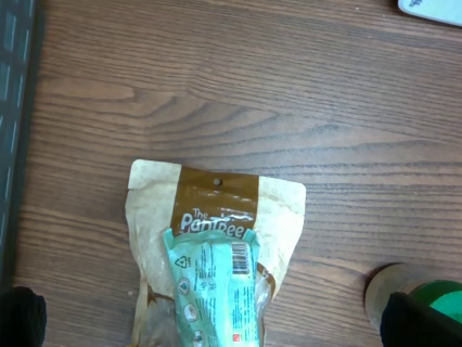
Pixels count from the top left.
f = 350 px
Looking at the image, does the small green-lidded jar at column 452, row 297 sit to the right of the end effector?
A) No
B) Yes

B

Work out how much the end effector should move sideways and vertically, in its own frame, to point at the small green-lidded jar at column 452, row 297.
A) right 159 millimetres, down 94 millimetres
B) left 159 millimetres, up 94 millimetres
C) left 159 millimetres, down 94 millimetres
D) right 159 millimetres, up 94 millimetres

A

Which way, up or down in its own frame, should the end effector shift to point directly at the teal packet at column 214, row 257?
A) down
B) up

A

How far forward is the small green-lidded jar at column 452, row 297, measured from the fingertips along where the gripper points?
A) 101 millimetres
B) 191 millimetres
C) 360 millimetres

A

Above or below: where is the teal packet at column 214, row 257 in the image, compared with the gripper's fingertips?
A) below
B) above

B

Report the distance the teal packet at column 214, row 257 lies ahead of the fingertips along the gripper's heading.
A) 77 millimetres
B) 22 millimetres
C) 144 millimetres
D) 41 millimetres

C

